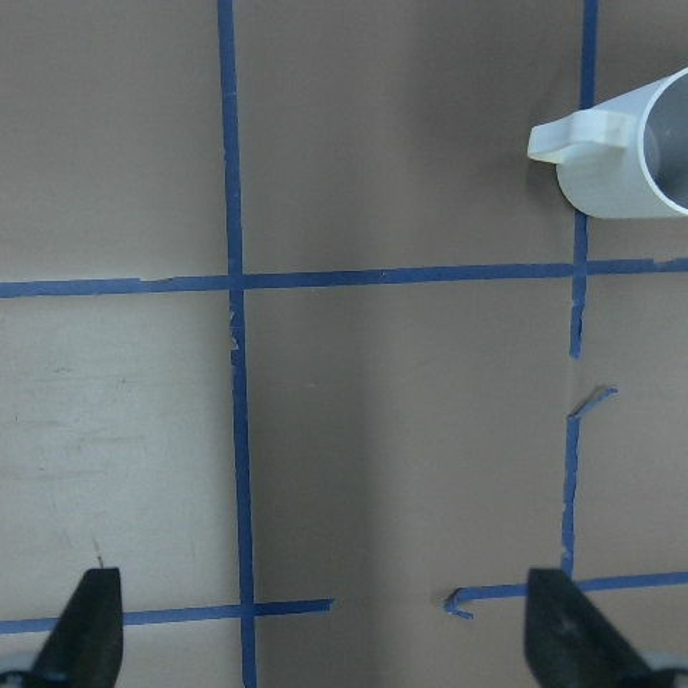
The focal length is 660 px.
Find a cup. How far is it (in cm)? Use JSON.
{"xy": [634, 156], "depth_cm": 35.9}
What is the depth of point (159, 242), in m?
0.44
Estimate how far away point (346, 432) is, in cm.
46.7
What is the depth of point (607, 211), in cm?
42.3
